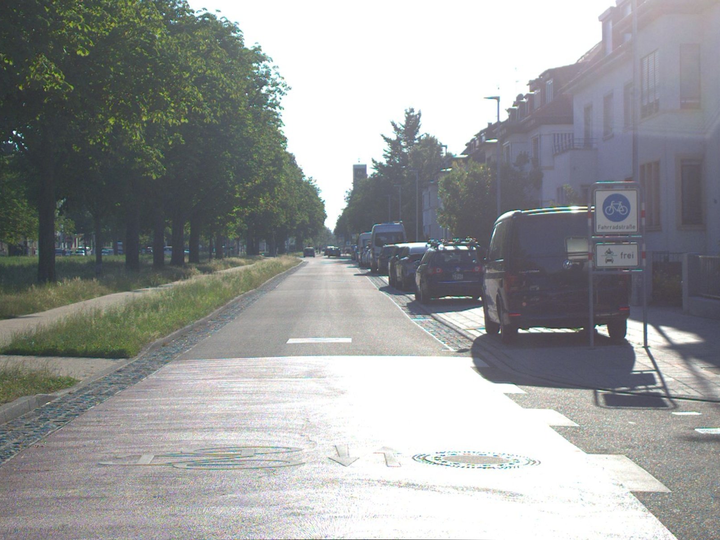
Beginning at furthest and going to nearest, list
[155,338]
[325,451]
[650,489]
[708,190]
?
[708,190]
[155,338]
[325,451]
[650,489]

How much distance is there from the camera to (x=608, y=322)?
22456 mm

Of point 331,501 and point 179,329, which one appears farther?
point 179,329

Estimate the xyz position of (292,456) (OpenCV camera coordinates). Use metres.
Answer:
(-0.44, 1.22, 10.16)

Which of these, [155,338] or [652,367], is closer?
[652,367]

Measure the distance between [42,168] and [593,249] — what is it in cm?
3878

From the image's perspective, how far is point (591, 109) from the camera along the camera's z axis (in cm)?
6005

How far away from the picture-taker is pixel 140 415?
13.0 meters

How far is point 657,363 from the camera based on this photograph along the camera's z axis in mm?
18484

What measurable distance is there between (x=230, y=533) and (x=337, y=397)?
269 inches

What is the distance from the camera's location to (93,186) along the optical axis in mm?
49123

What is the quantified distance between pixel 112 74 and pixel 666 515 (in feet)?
86.8

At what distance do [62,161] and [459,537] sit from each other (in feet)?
130

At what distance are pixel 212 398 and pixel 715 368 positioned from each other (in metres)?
6.41

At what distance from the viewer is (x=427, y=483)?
931 cm

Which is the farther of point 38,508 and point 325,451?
point 325,451

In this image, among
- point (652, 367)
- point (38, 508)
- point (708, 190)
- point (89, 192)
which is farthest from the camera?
point (89, 192)

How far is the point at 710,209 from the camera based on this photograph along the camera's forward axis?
4005 centimetres

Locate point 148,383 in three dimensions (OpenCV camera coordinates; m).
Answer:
(-2.30, 1.22, 16.71)

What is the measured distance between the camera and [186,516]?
817 cm

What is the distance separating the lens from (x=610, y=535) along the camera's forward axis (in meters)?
8.01

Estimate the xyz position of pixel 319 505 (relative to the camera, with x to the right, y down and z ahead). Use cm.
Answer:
(-22, 127, 840)

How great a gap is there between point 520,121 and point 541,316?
177 feet
